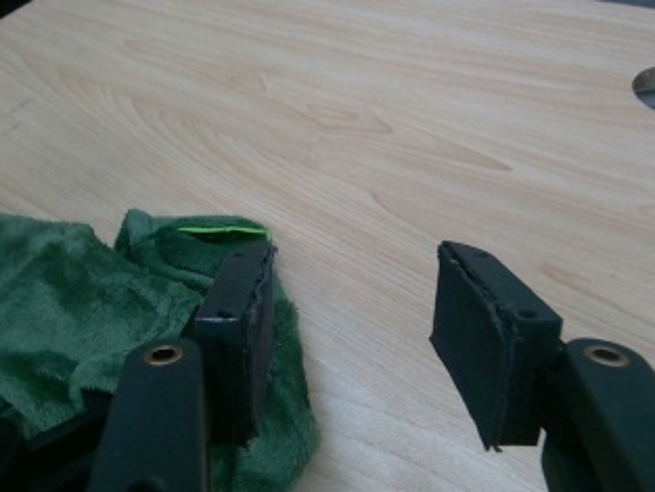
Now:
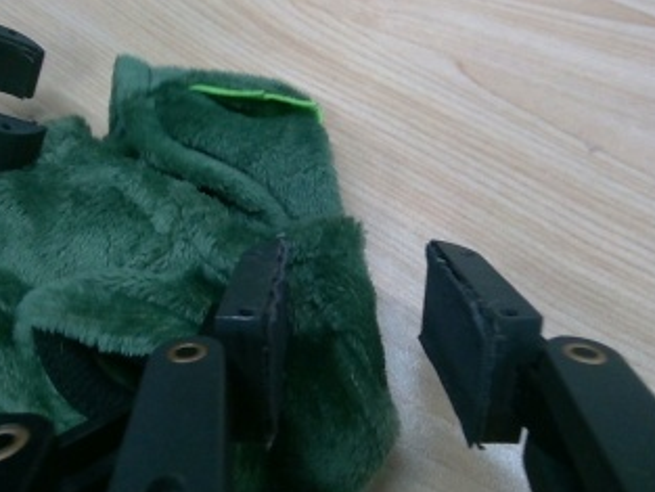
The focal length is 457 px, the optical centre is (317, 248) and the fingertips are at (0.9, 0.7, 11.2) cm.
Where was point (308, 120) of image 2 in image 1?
[258, 241]
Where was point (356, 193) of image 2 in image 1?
[303, 289]
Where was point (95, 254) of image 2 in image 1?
[120, 336]
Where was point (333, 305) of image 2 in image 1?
[275, 353]
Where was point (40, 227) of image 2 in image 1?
[79, 320]
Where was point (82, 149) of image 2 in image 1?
[97, 251]
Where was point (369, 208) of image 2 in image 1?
[313, 299]
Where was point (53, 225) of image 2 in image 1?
[89, 318]
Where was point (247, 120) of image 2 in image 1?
[216, 246]
